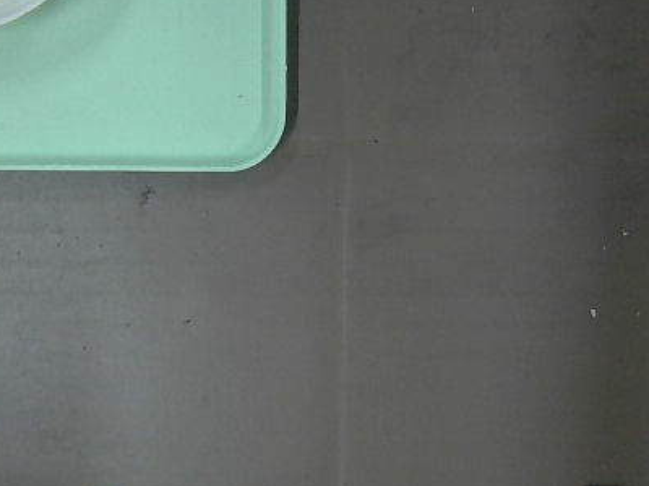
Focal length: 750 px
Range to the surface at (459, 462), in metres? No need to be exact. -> Roughly 0.49 metres.
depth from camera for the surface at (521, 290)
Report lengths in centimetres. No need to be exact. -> Roughly 47 centimetres.
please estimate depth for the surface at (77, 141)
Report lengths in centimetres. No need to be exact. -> Roughly 44 centimetres.
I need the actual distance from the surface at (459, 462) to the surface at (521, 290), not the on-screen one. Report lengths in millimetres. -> Roughly 117 millimetres.
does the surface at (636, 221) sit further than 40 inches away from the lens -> No.
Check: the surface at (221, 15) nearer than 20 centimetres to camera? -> No.
